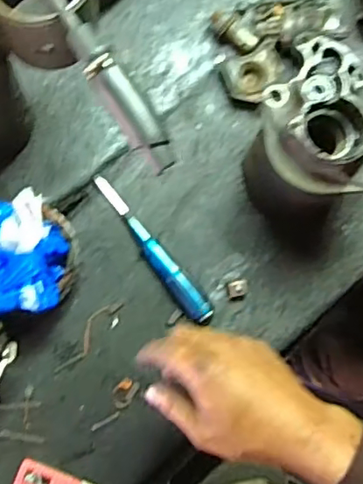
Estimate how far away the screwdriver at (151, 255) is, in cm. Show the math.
Opposite edges: (97, 176), (208, 323)
Actual size parallel to the image plane: about 20.5 cm
Size in pixels = sqrt((208 - 97)^2 + (323 - 176)^2) = 184 px
Focal length: about 580 px
Distance = focal length * actual size / size in pixels = 580 * 20.5 / 184 = 64.6 cm
